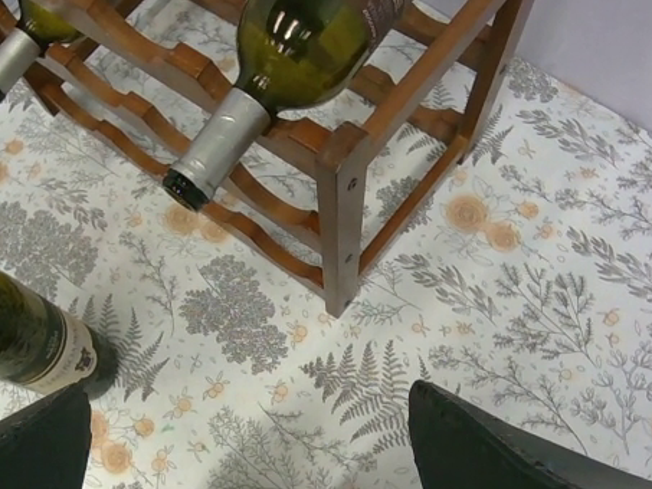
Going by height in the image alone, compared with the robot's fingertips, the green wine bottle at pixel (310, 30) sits higher.
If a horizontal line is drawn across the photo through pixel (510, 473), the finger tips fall above it.
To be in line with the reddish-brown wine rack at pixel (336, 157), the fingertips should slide 4.5 centimetres right.
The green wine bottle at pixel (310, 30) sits 23.1 centimetres from the gripper's fingertips.
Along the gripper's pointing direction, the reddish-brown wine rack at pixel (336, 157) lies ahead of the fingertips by 17.3 centimetres.
